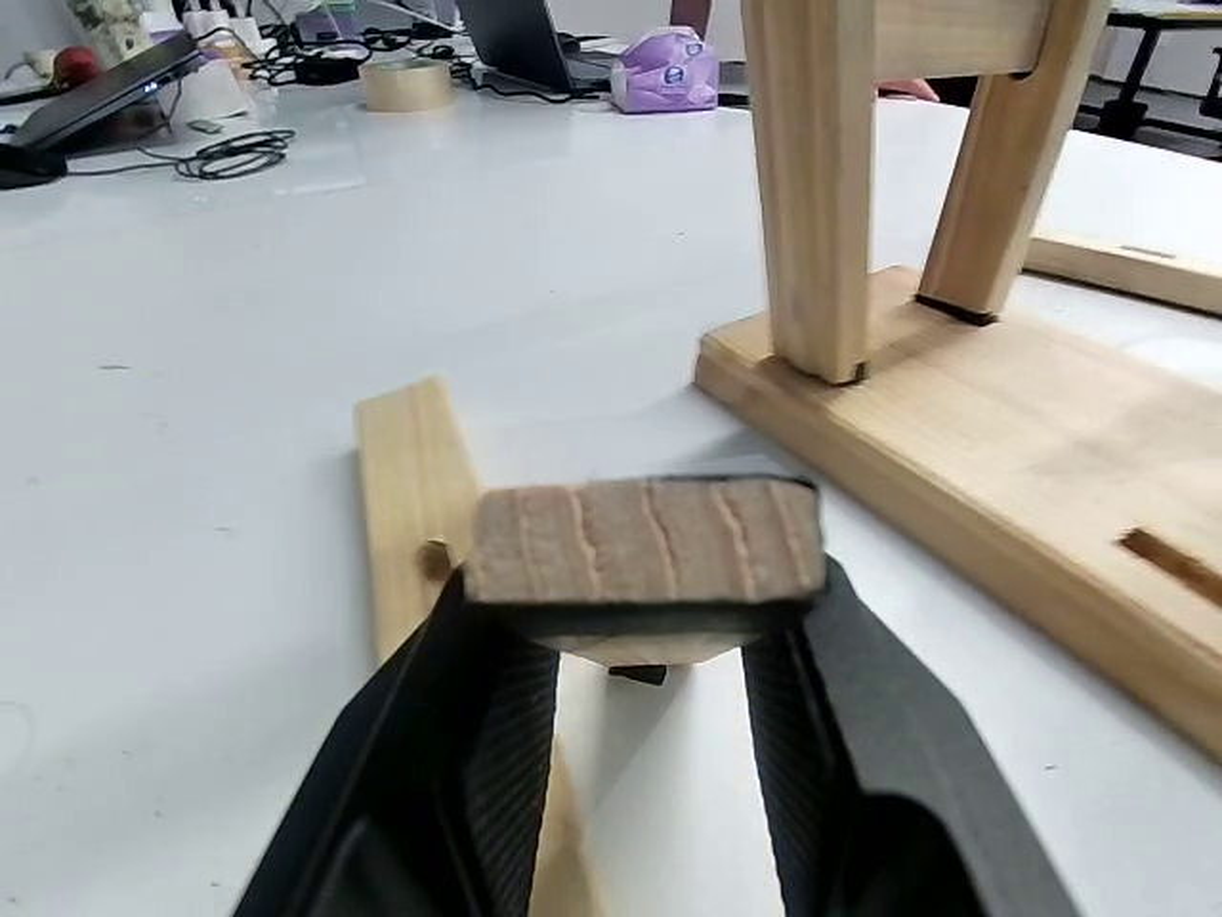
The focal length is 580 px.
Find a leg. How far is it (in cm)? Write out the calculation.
Pixel: (1020, 123)
Opposite edges: (966, 136), (1052, 165)
Span in pixels = √((1052 − 966)² + (165 − 136)²) = 91 px
Actual span ≈ 3.3 cm
Depth = focal length × actual span / span in pixels = 580 × 3.3 / 91 = 21.0 cm
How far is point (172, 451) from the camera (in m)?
0.225
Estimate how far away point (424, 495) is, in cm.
17.9
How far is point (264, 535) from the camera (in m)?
0.191
